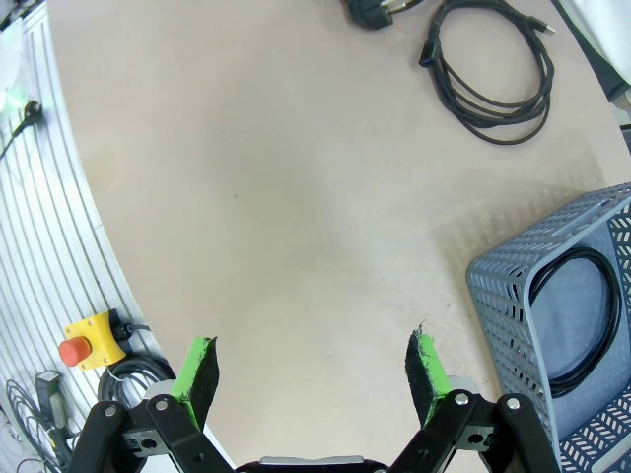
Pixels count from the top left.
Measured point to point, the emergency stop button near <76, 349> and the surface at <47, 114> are 394 millimetres apart.
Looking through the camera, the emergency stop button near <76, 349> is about 388 millimetres away.
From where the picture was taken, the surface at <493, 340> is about 297 millimetres away.
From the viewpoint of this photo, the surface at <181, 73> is 316 millimetres away.
